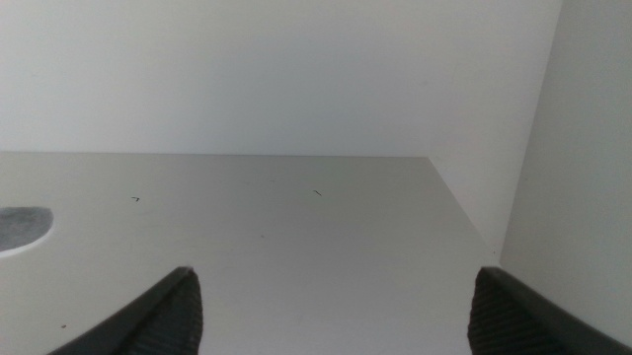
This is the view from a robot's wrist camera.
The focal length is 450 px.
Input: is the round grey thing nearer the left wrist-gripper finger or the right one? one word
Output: Left
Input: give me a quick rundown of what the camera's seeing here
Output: A mostly bare, light grey surface with pale walls behind it and on the right. A grey, rounded object with a light rim is cut off by the left edge, and a few tiny dark specks are scattered on the surface. Two dark, blurry gripper fingers poke in at the bottom corners.
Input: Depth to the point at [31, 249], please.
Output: 425mm.
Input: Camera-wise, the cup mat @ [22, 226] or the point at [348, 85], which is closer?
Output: The cup mat @ [22, 226].
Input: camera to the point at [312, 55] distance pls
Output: 608mm.
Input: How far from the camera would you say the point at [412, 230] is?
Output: 490mm.
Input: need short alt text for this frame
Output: Nearly empty grey surface between gripper fingers
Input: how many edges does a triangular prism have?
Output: A triangular prism has nine edges.
